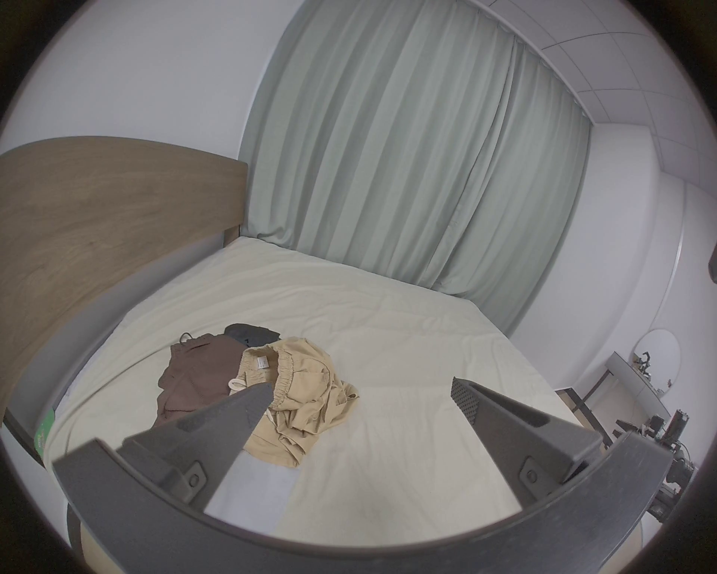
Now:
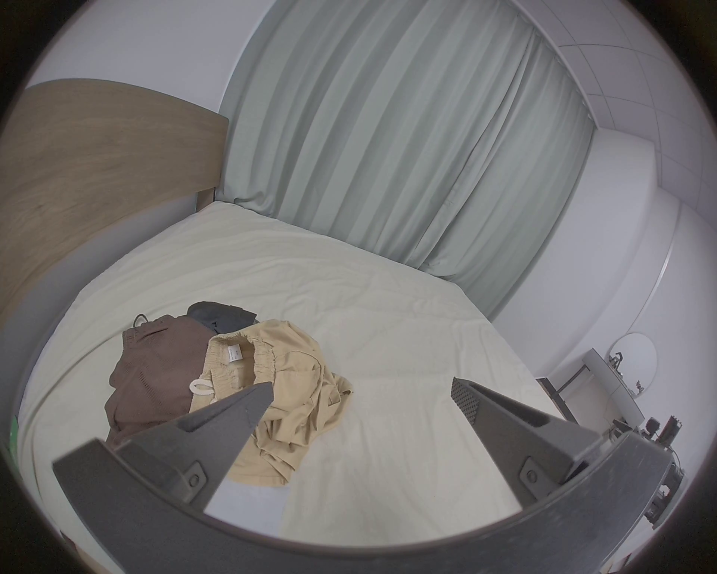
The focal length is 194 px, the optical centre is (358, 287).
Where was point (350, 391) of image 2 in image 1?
[355, 395]
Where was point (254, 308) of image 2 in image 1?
[278, 329]
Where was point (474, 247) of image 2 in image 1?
[483, 263]
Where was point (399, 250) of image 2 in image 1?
[411, 272]
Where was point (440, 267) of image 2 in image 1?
[452, 285]
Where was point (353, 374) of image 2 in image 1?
[360, 382]
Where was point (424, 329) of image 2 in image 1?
[431, 344]
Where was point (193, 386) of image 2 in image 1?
[231, 383]
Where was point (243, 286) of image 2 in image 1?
[268, 310]
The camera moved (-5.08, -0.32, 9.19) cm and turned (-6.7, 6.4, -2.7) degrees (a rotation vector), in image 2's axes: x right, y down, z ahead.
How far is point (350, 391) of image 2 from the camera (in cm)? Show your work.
In image 1: (355, 395)
Lens distortion: too large to triangulate
Estimated depth ≈ 36.1 cm
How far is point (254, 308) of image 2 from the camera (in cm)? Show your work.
In image 1: (278, 329)
Lens distortion: too large to triangulate
Estimated depth ≈ 47.2 cm
